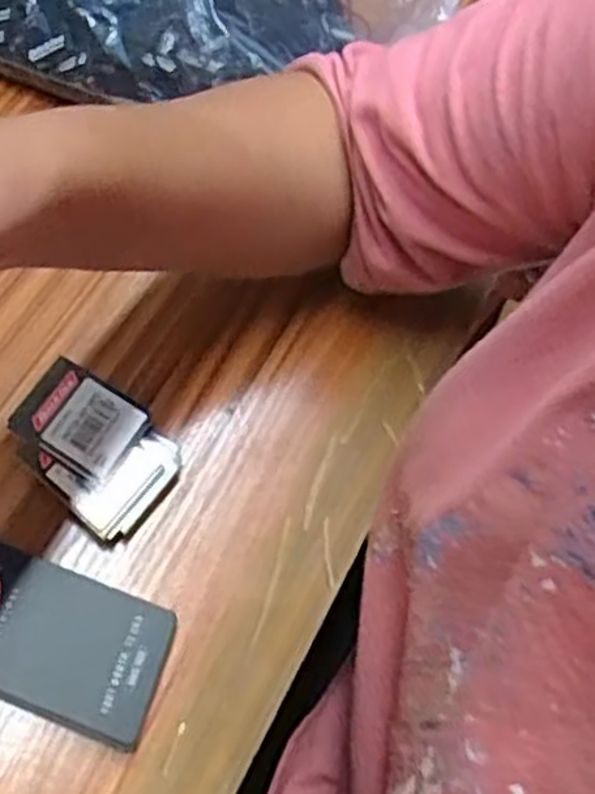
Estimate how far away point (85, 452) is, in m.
0.378
